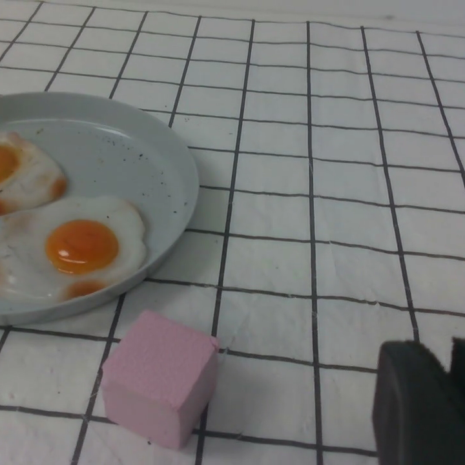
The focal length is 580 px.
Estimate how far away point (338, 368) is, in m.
0.26
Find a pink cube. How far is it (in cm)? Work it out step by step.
Location: (159, 378)
Edge pixels: (131, 431), (185, 325)
Apparent size = sqrt((185 - 131)^2 + (431 - 325)^2) = 119 px
Actual size ≈ 4.7 cm
Distance from the camera = focal length * actual size / apparent size = 580 * 4.7 / 119 = 22.9 cm
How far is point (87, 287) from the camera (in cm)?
28.9
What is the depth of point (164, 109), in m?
0.42
